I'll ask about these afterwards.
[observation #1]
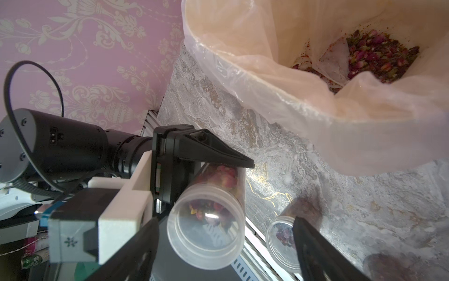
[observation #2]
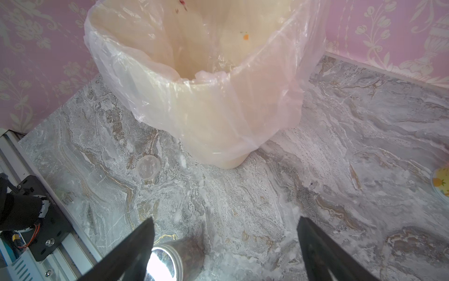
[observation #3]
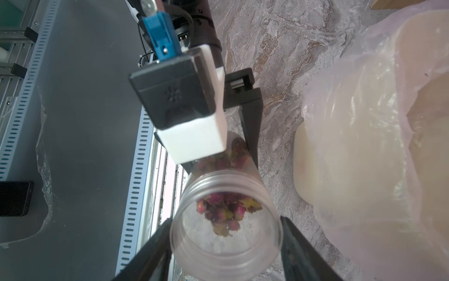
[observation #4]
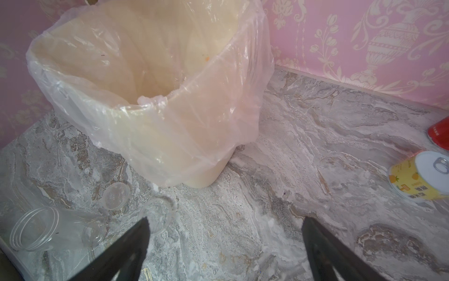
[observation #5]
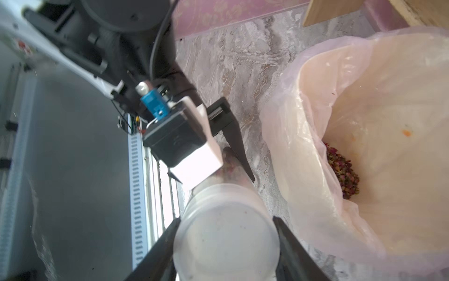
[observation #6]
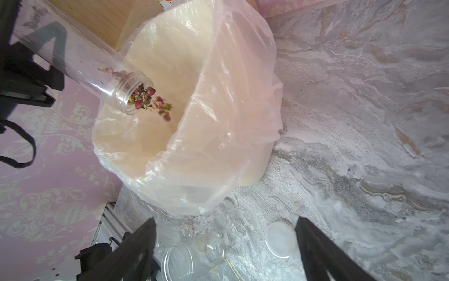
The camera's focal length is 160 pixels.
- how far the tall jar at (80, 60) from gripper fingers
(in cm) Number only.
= 24.2
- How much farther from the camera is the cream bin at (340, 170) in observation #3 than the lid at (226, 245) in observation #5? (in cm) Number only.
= 8.3
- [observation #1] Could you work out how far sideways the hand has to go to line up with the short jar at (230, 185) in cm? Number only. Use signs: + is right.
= 0.4
